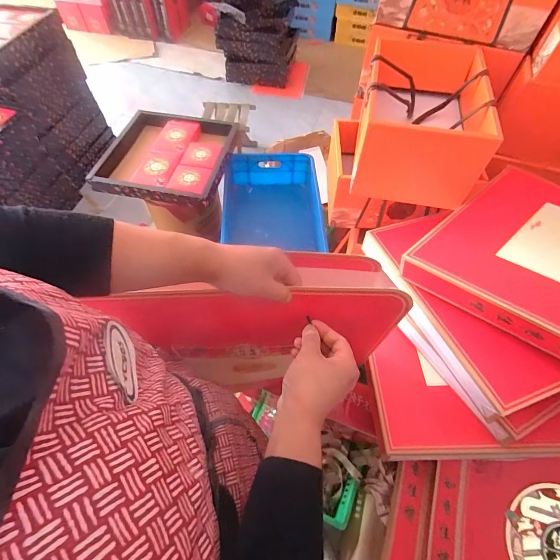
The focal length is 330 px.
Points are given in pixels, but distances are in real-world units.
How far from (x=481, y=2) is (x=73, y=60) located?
1577 millimetres

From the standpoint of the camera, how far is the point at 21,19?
52.01 inches

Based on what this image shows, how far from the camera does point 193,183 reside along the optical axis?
110.2 centimetres

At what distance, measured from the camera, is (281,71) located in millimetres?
2123

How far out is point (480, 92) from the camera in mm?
734

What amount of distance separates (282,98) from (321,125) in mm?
330

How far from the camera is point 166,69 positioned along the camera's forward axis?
2316 millimetres

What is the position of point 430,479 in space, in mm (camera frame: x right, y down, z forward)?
(322, 428, 701)

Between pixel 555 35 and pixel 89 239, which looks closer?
pixel 89 239

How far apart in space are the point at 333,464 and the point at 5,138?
1.582 meters

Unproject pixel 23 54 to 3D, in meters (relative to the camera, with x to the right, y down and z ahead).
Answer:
(-0.983, -0.866, 1.253)

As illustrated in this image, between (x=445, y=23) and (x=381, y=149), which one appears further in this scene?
(x=445, y=23)

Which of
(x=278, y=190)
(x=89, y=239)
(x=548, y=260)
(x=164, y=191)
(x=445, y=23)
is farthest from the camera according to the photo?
(x=278, y=190)

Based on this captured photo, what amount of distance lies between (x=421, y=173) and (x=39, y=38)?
1.592 meters

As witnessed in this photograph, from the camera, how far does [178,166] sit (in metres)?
1.130

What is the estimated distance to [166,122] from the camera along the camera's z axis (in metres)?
1.273

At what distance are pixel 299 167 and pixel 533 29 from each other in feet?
2.530

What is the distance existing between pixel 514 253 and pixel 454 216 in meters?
0.155

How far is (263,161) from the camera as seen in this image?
1.281 m

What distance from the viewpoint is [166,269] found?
33.6 cm

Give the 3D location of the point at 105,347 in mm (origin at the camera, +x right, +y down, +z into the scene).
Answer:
(-100, 39, 186)

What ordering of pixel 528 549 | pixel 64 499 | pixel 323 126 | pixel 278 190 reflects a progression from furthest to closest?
1. pixel 323 126
2. pixel 278 190
3. pixel 528 549
4. pixel 64 499

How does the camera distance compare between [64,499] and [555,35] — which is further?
[555,35]
